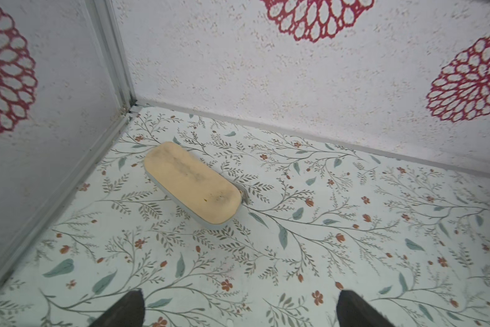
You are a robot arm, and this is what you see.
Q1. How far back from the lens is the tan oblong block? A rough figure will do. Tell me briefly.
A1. 32 cm, roughly.

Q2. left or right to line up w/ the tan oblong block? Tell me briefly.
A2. Left for the tan oblong block.

